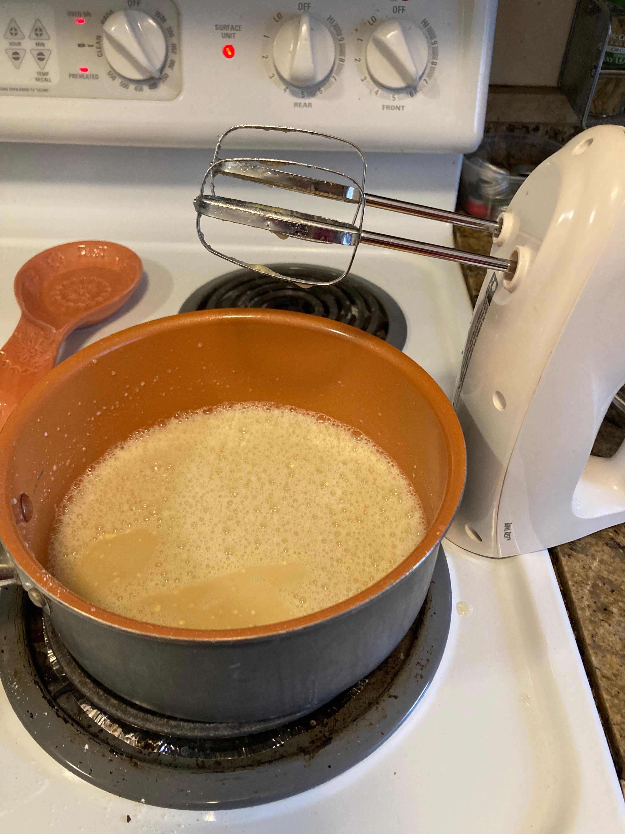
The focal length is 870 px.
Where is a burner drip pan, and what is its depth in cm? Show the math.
Position in the image: (307, 300)
Endpoints: (196, 290), (402, 314)
Span in pixels = sqrt((402 - 196)^2 + (314 - 290)^2) = 207 px
Real span ≈ 18.7 cm
Distance from the camera = focal length * real span / span in pixels = 870 * 18.7 / 207 = 78.6 cm
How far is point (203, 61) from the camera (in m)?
0.717
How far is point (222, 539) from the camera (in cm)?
63.3
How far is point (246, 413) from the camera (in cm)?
71.9
